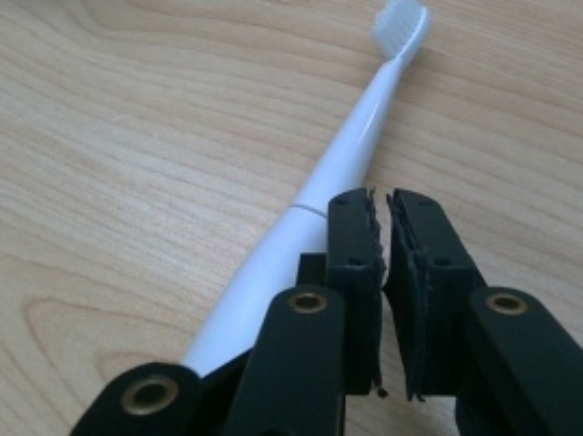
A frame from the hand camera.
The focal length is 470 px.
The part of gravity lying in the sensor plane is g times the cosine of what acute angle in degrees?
Approx. 63°
